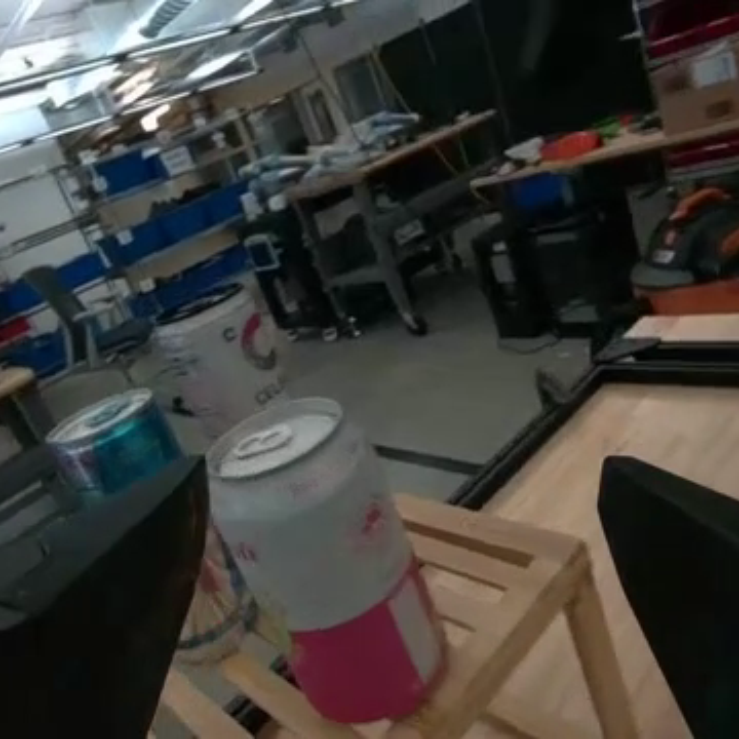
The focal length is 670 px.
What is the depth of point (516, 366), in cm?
306.9
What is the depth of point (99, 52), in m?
5.212
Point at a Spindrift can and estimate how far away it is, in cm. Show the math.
Pixel: (113, 444)
Opposite edges: (61, 471), (164, 420)
Apparent size = √((164 - 61)² + (471 - 420)²) = 115 px
Real size ≈ 5.0 cm
Depth = focal length · real size / apparent size = 670 · 5.0 / 115 = 29.1 cm
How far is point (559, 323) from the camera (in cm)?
318.3
